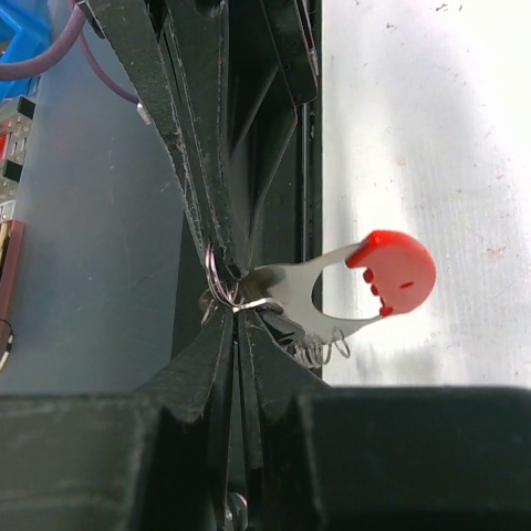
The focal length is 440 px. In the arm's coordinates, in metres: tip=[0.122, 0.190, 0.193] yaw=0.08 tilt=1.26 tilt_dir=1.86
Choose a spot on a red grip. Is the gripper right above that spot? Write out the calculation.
Red grip: at (402, 273)
Spot straight below the gripper: (392, 366)
Error right in the picture ≈ 0.048 m
Error up in the picture ≈ 0.019 m
Picture right, in the arm's axes = (cos(yaw), sin(yaw)) = (cos(0.08), sin(0.08)) = (0.997, 0.080)
Picture up, in the arm's axes = (-sin(yaw), cos(yaw)) = (-0.080, 0.997)
Move = error right × picture right + error up × picture up = 0.048 × (0.997, 0.080) + 0.019 × (-0.080, 0.997) = (0.046, 0.023) m
New position = tip + move = (0.122, 0.190) + (0.046, 0.023) = (0.168, 0.213) m
Length of the move = √(0.046² + 0.023²) = 0.051 m
Lined up (within 0.02 m)? 0.051 ≥ 0.02, so no
